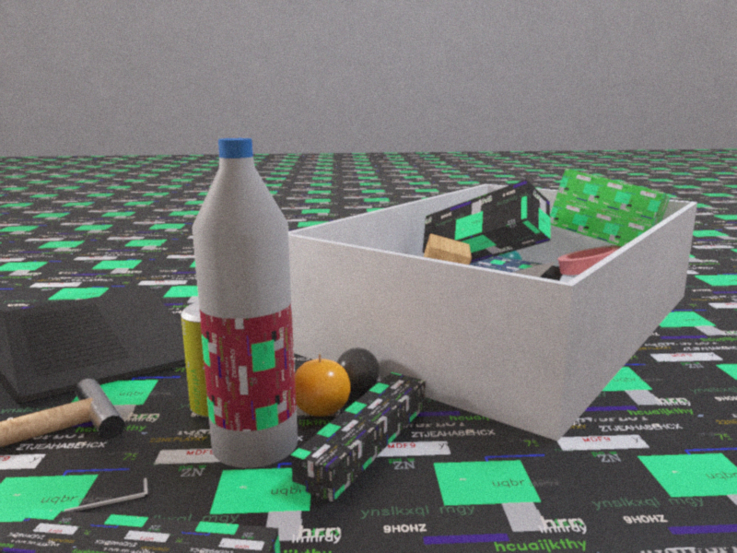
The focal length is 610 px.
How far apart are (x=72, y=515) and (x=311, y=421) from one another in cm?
26.9

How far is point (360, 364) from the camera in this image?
721 millimetres

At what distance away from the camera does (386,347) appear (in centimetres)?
75.6

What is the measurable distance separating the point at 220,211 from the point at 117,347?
0.419 m

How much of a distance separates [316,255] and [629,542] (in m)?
0.476

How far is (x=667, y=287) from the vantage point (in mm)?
964

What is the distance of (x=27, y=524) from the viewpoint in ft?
1.508

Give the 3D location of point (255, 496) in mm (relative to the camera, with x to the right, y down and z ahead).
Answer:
(-102, 199, 555)

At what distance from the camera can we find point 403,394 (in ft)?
2.189

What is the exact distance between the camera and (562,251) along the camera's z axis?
1206mm

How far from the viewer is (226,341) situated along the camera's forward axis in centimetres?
56.2

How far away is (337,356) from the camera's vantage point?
0.813 m

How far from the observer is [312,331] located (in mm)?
831

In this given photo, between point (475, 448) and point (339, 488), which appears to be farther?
point (475, 448)

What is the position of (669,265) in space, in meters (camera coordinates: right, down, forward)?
(0.466, -0.016, 0.948)

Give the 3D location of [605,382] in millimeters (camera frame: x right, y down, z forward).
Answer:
(294, 132, 757)

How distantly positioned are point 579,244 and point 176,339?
2.501 feet

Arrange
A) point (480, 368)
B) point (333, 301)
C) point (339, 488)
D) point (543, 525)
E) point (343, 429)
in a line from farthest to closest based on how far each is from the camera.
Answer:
point (333, 301), point (480, 368), point (343, 429), point (339, 488), point (543, 525)

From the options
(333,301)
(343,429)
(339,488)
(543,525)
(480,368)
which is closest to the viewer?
(543,525)

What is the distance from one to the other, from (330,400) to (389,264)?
0.174 meters

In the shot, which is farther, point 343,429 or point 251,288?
point 343,429

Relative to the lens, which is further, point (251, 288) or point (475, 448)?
point (475, 448)

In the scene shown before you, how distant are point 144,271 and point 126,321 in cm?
34.2
